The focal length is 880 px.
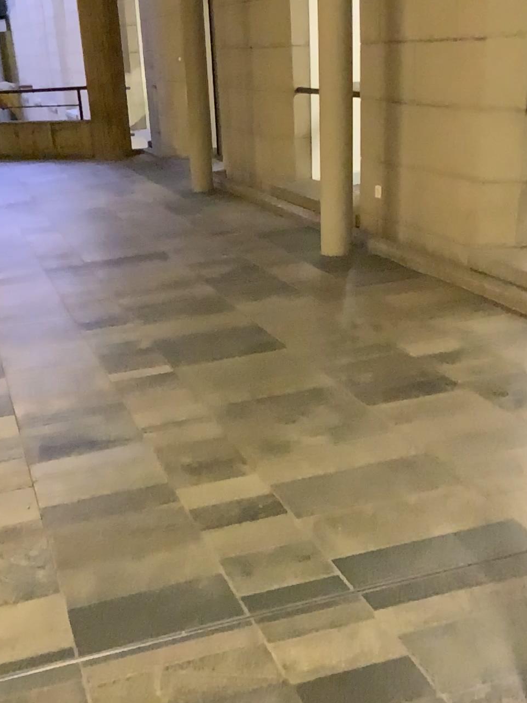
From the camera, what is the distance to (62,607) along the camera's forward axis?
2.32 metres

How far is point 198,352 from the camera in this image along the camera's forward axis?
4.27 meters

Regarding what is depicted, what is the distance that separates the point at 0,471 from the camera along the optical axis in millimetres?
3134

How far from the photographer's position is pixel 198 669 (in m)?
2.07

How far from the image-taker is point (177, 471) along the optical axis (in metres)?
3.07

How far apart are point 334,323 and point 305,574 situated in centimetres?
233

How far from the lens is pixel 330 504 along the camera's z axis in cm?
281

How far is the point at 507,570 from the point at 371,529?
42 cm

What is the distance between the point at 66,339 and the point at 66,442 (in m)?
1.30

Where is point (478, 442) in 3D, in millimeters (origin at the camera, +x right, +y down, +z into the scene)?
(765, 326, 3156)

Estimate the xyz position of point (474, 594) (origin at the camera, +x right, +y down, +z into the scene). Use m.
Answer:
(0.56, 0.64, 2.31)

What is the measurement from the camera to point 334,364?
404cm

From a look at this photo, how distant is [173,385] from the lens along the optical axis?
152 inches

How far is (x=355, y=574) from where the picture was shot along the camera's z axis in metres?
2.43

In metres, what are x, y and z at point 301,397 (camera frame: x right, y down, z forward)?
(0.16, 0.19, 3.68)
